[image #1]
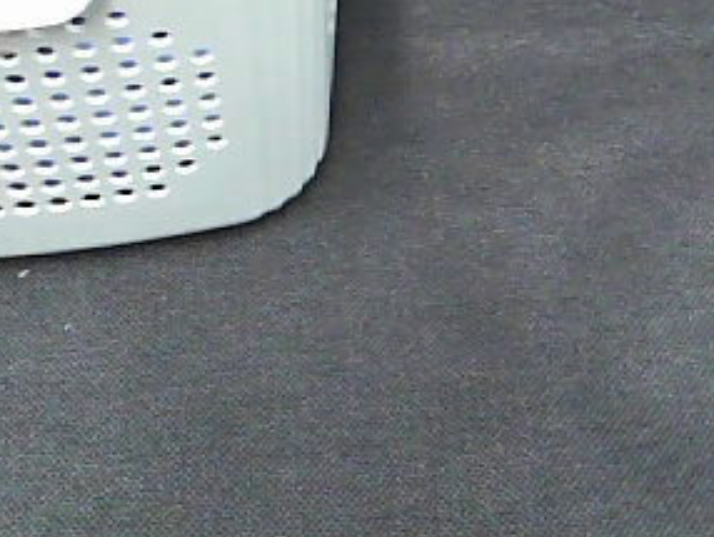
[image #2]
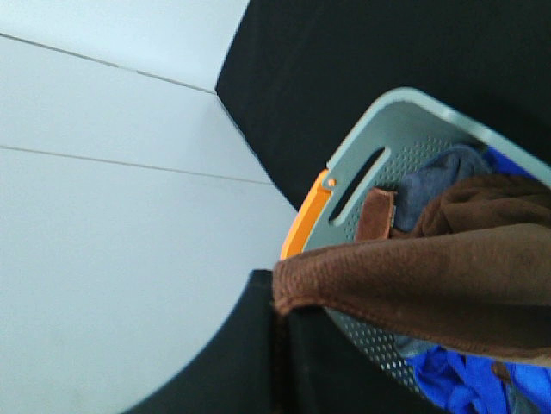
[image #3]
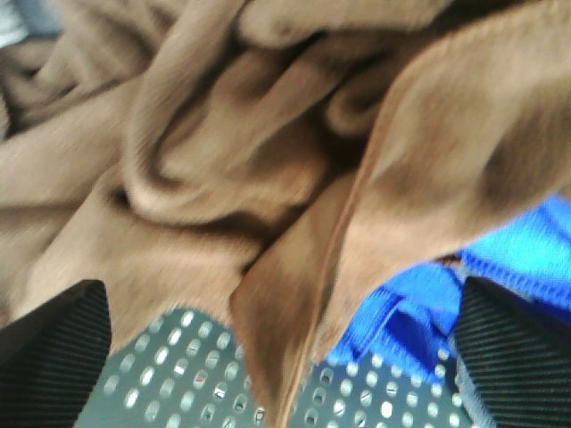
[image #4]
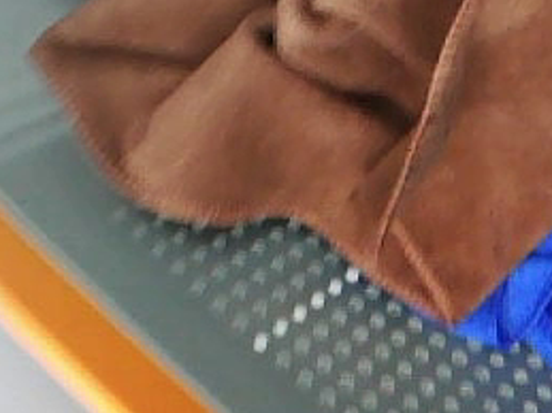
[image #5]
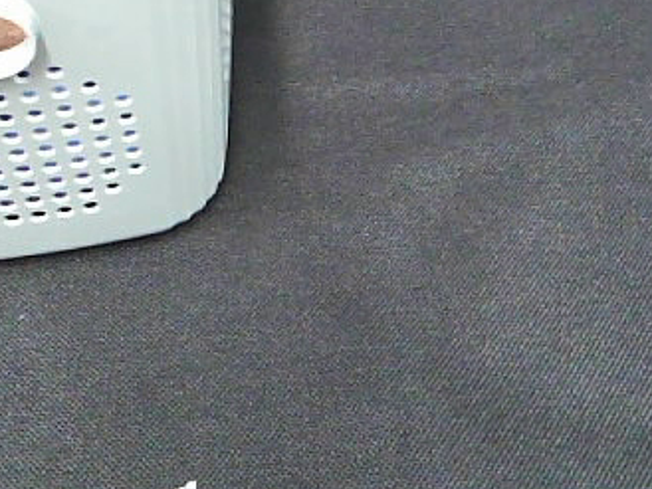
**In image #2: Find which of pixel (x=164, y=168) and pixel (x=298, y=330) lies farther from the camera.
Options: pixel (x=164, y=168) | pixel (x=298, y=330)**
pixel (x=164, y=168)

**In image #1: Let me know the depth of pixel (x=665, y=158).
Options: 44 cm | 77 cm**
44 cm

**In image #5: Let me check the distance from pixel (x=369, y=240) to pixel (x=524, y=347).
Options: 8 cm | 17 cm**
8 cm

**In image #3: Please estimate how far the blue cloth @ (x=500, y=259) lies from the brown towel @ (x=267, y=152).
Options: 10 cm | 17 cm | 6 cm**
10 cm

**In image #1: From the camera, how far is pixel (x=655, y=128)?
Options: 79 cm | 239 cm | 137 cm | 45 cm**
45 cm

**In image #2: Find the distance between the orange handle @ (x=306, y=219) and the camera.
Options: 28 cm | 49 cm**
49 cm

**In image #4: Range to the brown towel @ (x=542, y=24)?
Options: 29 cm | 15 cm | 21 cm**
29 cm

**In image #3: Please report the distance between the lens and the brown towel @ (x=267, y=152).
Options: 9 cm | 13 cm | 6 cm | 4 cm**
13 cm

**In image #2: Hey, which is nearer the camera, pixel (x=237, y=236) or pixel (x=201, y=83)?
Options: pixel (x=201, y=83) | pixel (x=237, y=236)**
pixel (x=237, y=236)

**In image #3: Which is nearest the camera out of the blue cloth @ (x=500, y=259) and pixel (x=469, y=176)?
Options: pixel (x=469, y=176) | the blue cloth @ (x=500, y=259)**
pixel (x=469, y=176)

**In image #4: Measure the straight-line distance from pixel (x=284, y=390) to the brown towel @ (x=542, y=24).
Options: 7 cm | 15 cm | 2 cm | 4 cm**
15 cm

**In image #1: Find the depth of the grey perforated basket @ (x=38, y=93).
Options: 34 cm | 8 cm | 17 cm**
34 cm

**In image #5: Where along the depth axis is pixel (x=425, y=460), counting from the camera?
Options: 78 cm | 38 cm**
38 cm

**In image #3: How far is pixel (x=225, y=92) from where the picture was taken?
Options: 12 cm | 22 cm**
12 cm

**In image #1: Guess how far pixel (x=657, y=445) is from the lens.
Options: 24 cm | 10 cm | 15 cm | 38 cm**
38 cm

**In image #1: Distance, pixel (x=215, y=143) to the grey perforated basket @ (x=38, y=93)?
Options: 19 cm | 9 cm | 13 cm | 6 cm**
6 cm

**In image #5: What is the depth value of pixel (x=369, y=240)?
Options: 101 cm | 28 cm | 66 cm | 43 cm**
43 cm

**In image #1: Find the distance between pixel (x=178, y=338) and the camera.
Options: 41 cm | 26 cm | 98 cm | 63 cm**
41 cm

